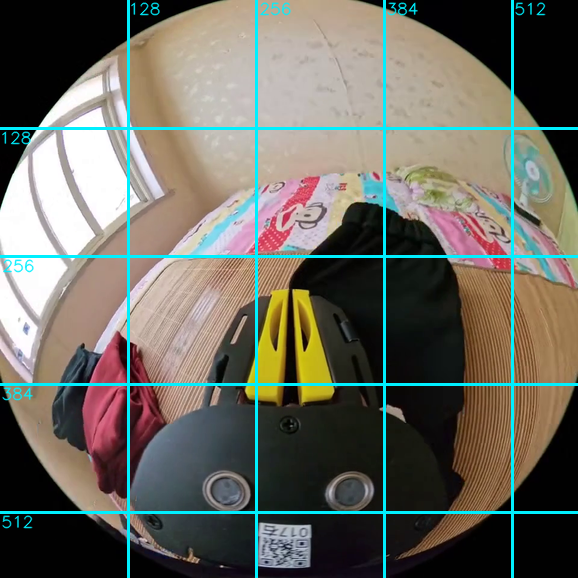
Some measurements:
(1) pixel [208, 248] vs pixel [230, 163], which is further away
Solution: pixel [230, 163]
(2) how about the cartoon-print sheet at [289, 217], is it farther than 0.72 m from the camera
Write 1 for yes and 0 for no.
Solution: 0
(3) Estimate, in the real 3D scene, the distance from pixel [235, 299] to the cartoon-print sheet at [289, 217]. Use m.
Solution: 0.331
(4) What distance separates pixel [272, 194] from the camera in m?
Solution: 0.728
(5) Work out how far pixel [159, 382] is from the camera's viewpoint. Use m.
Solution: 0.248
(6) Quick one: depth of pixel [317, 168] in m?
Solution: 0.737
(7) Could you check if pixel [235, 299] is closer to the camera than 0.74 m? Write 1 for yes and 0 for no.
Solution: 1
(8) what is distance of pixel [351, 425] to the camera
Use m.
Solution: 0.043
